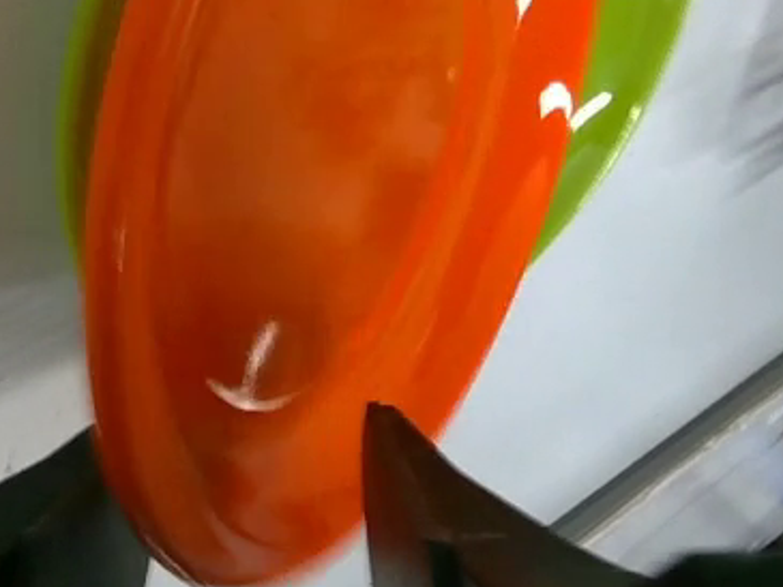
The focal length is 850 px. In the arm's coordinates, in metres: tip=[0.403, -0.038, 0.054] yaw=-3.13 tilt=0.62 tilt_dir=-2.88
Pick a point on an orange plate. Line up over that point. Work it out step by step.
Orange plate: at (333, 166)
Spot straight below the gripper: (257, 417)
Error right in the picture ≈ 0.029 m
Error up in the picture ≈ 0.033 m
Picture right, in the arm's axes = (cos(yaw), sin(yaw)) = (cos(-3.13), sin(-3.13)) = (-1.000, -0.012)
Picture up, in the arm's axes = (-sin(yaw), cos(yaw)) = (0.012, -1.000)
Move = error right * picture right + error up * picture up = 0.029 * (-1.000, -0.012) + 0.033 * (0.012, -1.000) = (-0.029, -0.033) m
Target = tip + move = (0.403, -0.038) + (-0.029, -0.033) = (0.374, -0.071) m
Distance to move = sqrt((-0.029)^2 + (-0.033)^2) = 0.044 m
Lined up before moving (within 0.02 m)? 0.044 >= 0.02, so no
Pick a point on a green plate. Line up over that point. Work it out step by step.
Green plate: at (657, 16)
Spot straight below the gripper: (257, 417)
Error right in the picture ≈ 0.119 m
Error up in the picture ≈ 0.039 m
Picture right, in the arm's axes = (cos(yaw), sin(yaw)) = (cos(-3.13), sin(-3.13)) = (-1.000, -0.012)
Picture up, in the arm's axes = (-sin(yaw), cos(yaw)) = (0.012, -1.000)
Move = error right * picture right + error up * picture up = 0.119 * (-1.000, -0.012) + 0.039 * (0.012, -1.000) = (-0.119, -0.040) m
Target = tip + move = (0.403, -0.038) + (-0.119, -0.040) = (0.284, -0.078) m
Distance to move = sqrt((-0.119)^2 + (-0.040)^2) = 0.126 m
Lined up before moving (within 0.02 m)? 0.126 >= 0.02, so no
